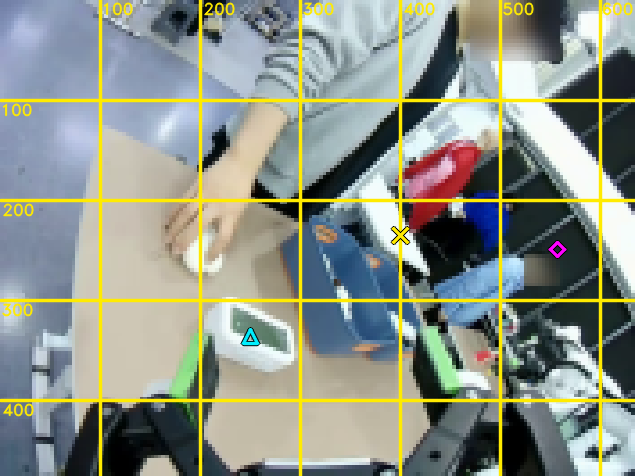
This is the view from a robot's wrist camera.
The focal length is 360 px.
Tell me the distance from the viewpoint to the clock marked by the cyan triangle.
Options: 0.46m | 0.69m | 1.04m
0.46m
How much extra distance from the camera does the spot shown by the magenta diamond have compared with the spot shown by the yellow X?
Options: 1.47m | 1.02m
1.47m
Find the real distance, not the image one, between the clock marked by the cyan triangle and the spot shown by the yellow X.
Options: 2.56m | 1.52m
1.52m
